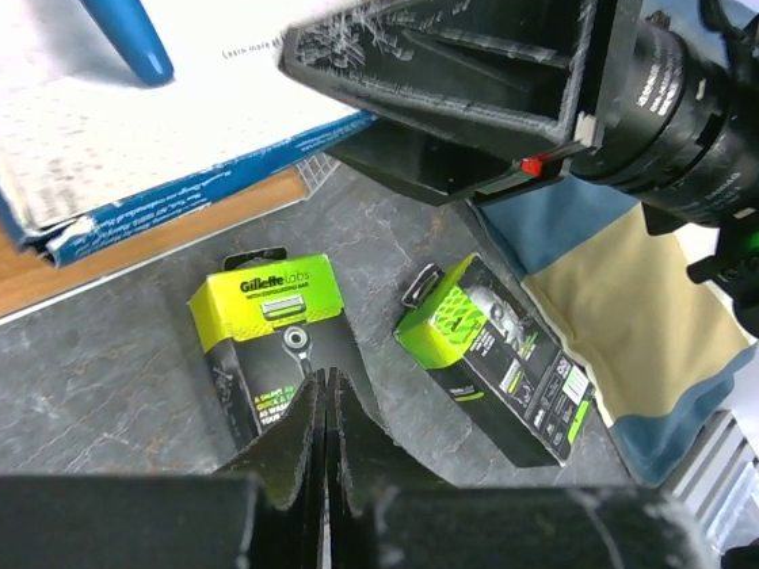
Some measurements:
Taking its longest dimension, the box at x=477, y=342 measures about 20 centimeters.
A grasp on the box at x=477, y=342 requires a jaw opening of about 11 centimeters.
